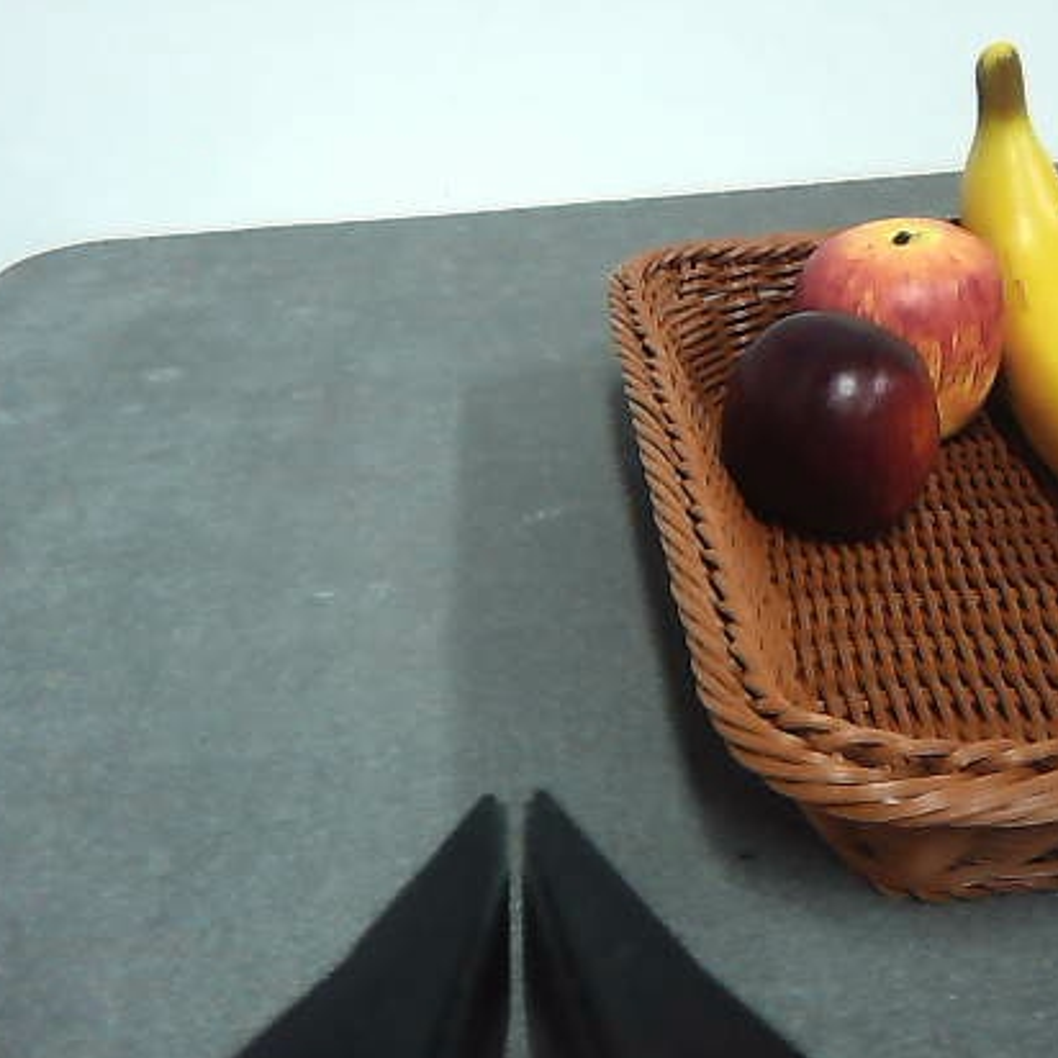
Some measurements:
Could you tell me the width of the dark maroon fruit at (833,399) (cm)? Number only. 6.2
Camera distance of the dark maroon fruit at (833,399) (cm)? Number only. 32.7
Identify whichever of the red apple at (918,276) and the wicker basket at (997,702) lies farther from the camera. red apple
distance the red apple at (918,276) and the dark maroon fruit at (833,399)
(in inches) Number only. 2.7
